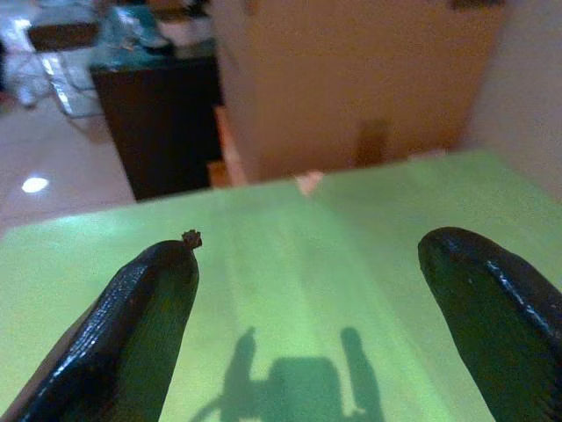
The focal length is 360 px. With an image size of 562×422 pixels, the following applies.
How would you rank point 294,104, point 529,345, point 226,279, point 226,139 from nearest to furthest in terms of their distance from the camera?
point 529,345 → point 226,279 → point 294,104 → point 226,139

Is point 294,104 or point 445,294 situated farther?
point 294,104

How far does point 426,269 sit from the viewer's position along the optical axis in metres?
0.099

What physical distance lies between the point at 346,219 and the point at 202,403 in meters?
0.234

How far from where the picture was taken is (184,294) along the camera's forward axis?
0.297 feet

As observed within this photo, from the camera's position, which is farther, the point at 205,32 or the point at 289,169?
the point at 205,32

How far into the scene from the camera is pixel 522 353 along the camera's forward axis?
0.209 feet

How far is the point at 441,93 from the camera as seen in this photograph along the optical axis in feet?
1.509

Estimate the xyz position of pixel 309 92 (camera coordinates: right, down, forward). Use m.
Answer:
(0.028, -0.141, 0.417)

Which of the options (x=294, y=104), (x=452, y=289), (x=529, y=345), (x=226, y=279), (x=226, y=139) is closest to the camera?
(x=529, y=345)

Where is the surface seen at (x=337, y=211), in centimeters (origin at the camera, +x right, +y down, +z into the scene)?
(6.0, 0.0, 40.9)

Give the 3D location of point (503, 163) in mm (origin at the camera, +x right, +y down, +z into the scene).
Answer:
(299, -67, 483)

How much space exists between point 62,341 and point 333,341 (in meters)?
0.259

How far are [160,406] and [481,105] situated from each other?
1.827 feet

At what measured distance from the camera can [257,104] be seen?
1.359ft

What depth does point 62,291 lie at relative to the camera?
32.3cm

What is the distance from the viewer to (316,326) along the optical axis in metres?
0.301

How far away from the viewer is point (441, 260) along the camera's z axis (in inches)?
3.55

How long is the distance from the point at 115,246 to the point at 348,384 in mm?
261

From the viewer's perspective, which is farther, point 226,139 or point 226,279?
point 226,139

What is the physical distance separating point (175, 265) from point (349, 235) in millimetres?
313

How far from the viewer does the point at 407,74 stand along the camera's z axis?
429 mm

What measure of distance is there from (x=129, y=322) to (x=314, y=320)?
10.17 inches
